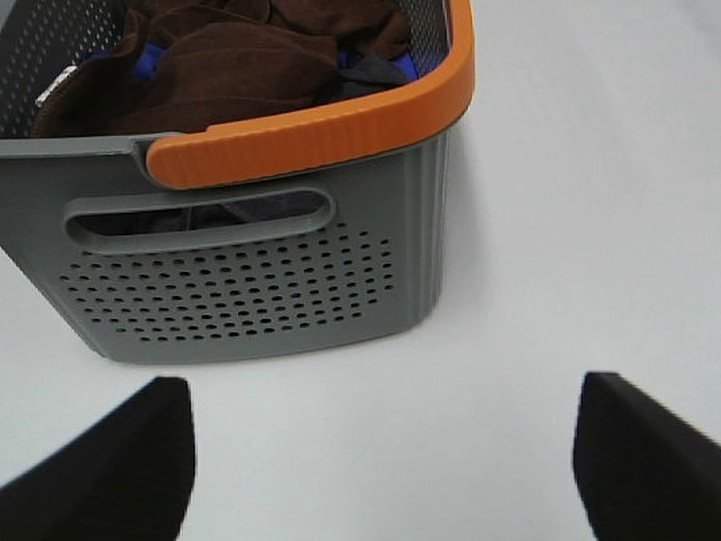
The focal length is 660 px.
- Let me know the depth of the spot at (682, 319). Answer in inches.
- 16.2 in
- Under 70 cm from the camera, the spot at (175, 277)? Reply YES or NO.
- YES
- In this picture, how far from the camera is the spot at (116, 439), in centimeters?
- 9.4 cm
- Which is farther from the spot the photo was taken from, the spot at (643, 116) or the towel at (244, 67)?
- The spot at (643, 116)
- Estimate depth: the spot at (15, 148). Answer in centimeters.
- 27.0 cm
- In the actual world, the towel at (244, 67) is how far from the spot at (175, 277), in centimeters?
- 14.4 cm
